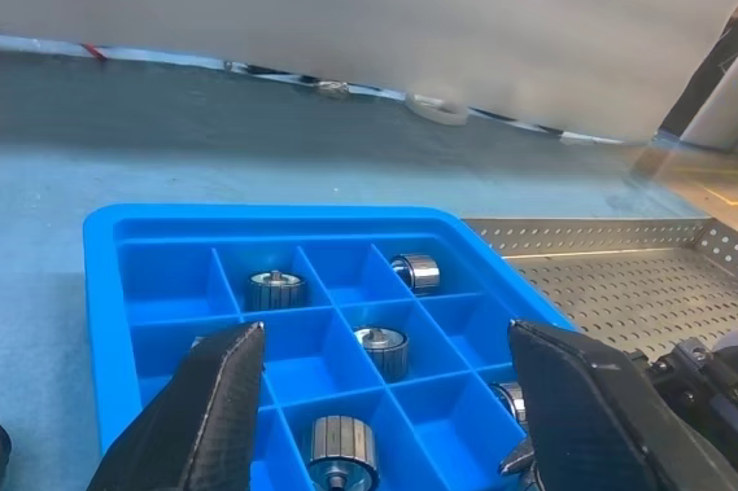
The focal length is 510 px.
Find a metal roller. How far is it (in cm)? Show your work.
Pixel: (387, 345)
Opposite edges: (375, 327), (405, 372)
Span in pixels = √((405 − 375)² + (372 − 327)²) = 54 px
True span ≈ 2.9 cm
Depth = focal length × true span / span in pixels = 510 × 2.9 / 54 = 27.4 cm
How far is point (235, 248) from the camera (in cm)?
28.4
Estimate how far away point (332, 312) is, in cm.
26.9
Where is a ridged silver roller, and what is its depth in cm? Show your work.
Pixel: (340, 446)
Opposite edges: (305, 461), (376, 456)
Span in pixels = √((376 − 305)² + (461 − 456)²) = 71 px
True span ≈ 2.9 cm
Depth = focal length × true span / span in pixels = 510 × 2.9 / 71 = 20.8 cm
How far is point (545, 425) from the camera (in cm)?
8.9
